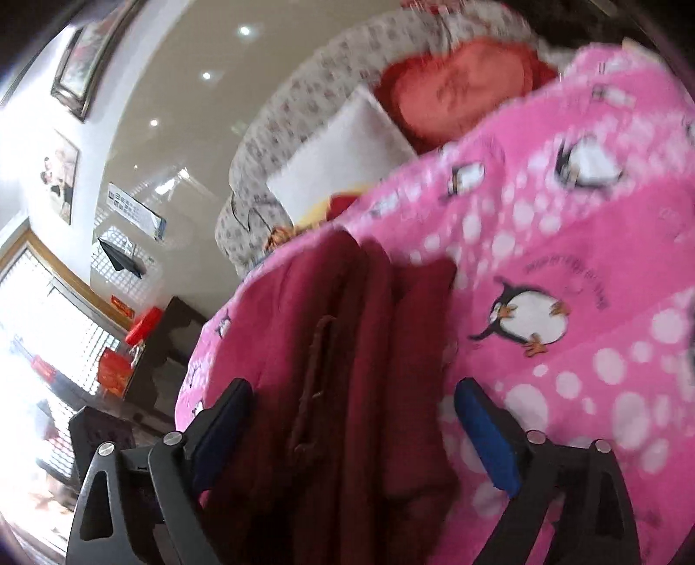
[INFO] point (x=362, y=364) camera range (millimeters): 110
[INFO] measured distance point (x=362, y=364) to point (x=432, y=201) (millimeters): 168
[INFO] deeper of point (x=436, y=90) and point (x=505, y=408): point (x=436, y=90)
[INFO] nearer the camera, point (x=519, y=178) or point (x=317, y=350): point (x=317, y=350)
[INFO] measured depth of point (x=432, y=201) (millimeters): 211
